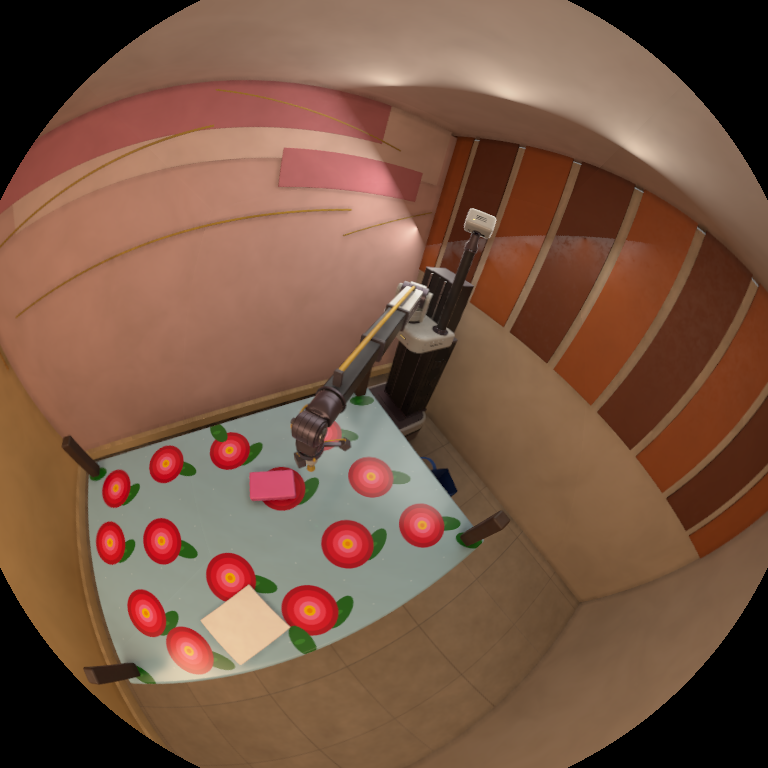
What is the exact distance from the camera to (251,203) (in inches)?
36.99

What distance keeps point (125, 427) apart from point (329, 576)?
1862 millimetres

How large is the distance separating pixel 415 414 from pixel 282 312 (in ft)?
3.92

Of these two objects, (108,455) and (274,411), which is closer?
(274,411)

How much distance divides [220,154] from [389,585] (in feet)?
6.15

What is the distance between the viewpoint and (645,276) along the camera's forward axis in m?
0.64

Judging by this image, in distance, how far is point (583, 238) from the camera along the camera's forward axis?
2.760 feet

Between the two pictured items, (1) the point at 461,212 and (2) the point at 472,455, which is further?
(2) the point at 472,455

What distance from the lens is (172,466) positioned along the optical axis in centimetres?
74.6

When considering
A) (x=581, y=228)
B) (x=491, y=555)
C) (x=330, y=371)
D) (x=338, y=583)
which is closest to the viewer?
(x=338, y=583)

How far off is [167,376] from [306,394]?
3.742 ft

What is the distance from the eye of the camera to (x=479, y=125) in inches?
31.87

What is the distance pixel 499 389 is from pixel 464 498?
86.1cm

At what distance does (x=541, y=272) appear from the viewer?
3.631 ft

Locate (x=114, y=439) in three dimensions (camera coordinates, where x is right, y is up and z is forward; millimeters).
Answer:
(-2097, -432, 1163)

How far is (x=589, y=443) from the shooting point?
1.09 m

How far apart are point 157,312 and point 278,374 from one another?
101.3 cm

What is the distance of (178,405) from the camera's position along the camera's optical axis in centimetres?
143.3

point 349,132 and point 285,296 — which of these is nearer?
point 349,132

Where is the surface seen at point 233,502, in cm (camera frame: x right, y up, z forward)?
(-54.0, -42.5, 74.3)

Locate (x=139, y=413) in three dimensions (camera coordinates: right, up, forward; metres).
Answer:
(-1.752, -0.211, 1.235)

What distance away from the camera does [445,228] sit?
153.4 centimetres

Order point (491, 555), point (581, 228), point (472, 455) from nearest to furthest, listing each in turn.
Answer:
point (581, 228), point (491, 555), point (472, 455)
